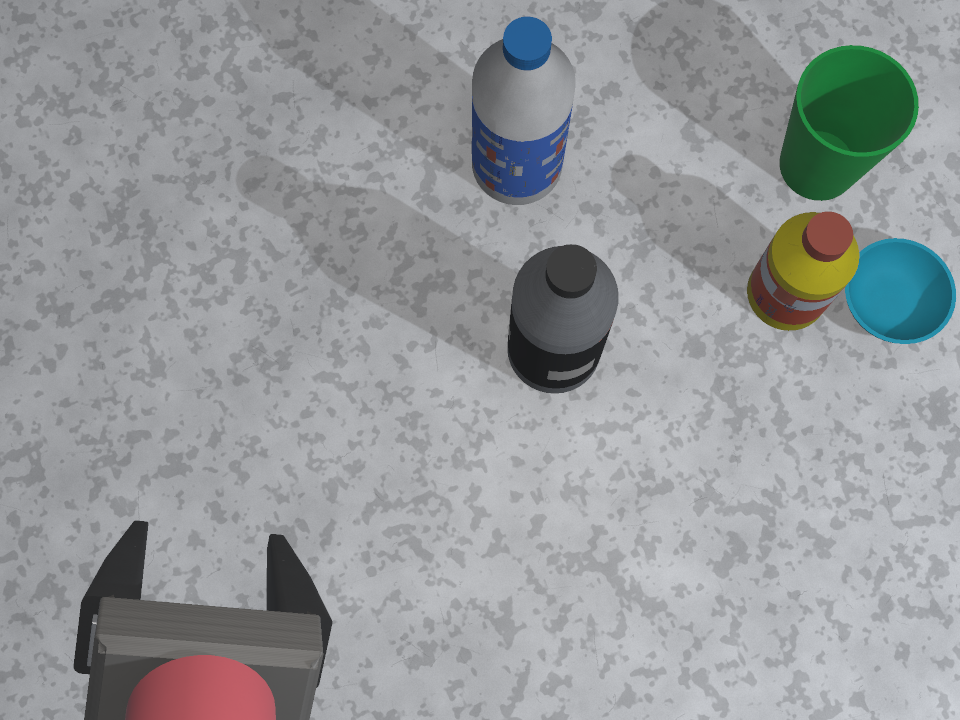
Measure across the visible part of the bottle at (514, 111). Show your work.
Real span ~ 6.5 cm
Opposite edges: (472, 111), (571, 111)
Apparent span = 571 - 472 = 99 px
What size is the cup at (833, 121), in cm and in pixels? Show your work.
Real span ~ 11.5 cm
Opposite edges: (780, 168), (900, 64)
Apparent span = sqrt((900 - 780)**2 + (168 - 64)**2) = 159 px
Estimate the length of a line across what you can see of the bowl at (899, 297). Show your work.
Real span ~ 7.4 cm
Opposite edges: (883, 339), (921, 244)
Apparent span = sqrt((921 - 883)**2 + (339 - 244)**2) = 102 px
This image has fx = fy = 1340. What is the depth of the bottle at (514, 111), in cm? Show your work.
Distance from the camera = focal length * real span / apparent span = 1340 * 6.5 / 99 = 88.0 cm
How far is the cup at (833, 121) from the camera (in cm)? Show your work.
Distance from the camera = focal length * real span / apparent span = 1340 * 11.5 / 159 = 96.9 cm
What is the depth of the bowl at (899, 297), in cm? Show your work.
Distance from the camera = focal length * real span / apparent span = 1340 * 7.4 / 102 = 97.2 cm
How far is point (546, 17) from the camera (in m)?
1.037
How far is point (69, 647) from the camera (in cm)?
90.8
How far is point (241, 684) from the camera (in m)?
0.497
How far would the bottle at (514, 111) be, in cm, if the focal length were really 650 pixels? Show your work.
Distance from the camera = focal length * real span / apparent span = 650 * 6.5 / 99 = 42.7 cm
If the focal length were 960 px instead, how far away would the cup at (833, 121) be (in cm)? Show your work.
Distance from the camera = focal length * real span / apparent span = 960 * 11.5 / 159 = 69.4 cm
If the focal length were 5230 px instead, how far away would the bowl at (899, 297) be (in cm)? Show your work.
Distance from the camera = focal length * real span / apparent span = 5230 * 7.4 / 102 = 379.4 cm
